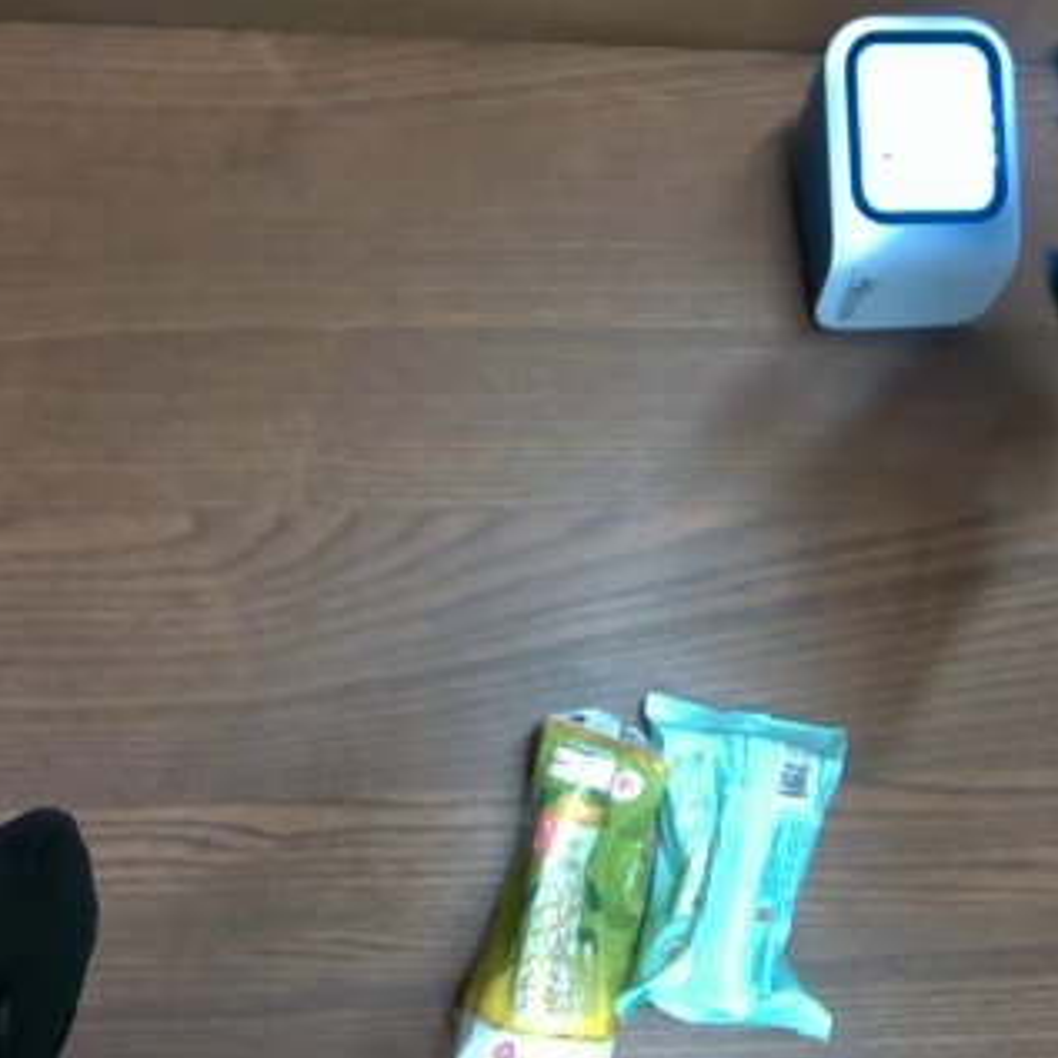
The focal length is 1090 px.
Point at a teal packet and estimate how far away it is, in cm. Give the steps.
Pixel: (752, 765)
Edges: (723, 1024), (751, 715)
Apparent size = sqrt((751 - 723)^2 + (1024 - 715)^2) = 310 px
True size: about 11.9 cm
Depth = focal length * true size / apparent size = 1090 * 11.9 / 310 = 41.8 cm
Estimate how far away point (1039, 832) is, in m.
0.47
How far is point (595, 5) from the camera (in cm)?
55.3
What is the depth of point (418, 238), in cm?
52.2
